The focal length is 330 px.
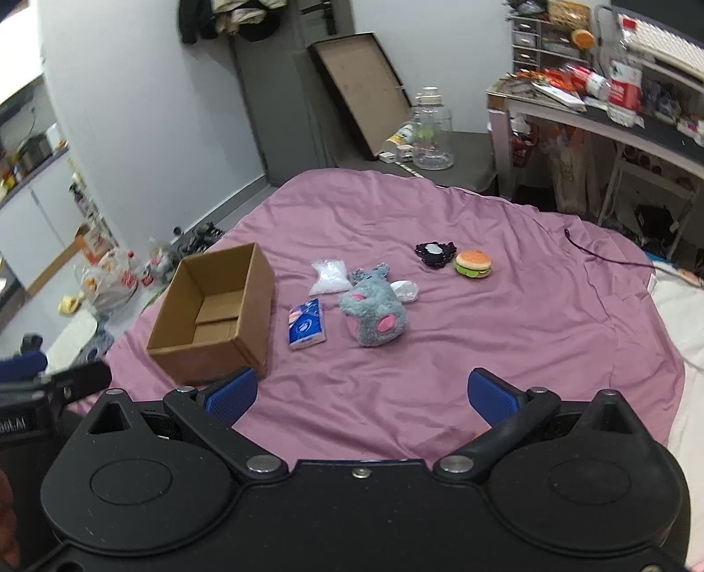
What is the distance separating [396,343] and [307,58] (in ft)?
2.718

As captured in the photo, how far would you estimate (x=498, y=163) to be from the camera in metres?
0.751

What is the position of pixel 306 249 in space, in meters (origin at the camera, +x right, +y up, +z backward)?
(-0.104, 0.078, -0.620)

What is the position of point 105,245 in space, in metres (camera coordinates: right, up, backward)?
(-1.488, 0.264, -1.477)

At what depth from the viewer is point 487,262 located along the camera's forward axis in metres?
0.477

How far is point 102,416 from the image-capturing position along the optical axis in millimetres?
63

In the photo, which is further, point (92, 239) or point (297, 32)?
point (92, 239)

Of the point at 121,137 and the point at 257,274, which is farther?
the point at 121,137

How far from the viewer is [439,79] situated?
0.953 metres

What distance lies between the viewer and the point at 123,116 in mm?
1004

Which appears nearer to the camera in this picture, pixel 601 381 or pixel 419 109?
pixel 601 381

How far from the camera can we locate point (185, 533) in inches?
1.35

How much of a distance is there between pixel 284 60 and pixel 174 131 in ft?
2.032

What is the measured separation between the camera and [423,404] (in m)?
0.363

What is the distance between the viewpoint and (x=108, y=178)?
1067mm

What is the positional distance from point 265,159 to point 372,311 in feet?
5.510

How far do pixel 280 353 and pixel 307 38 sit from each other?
1307mm

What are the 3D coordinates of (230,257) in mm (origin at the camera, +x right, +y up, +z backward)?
(-219, 55, -520)

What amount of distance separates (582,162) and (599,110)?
298 mm

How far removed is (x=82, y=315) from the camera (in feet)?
4.183

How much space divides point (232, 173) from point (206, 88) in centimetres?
51.8

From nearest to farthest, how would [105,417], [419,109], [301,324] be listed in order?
[105,417] < [301,324] < [419,109]

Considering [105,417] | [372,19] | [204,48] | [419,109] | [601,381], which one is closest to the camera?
[105,417]
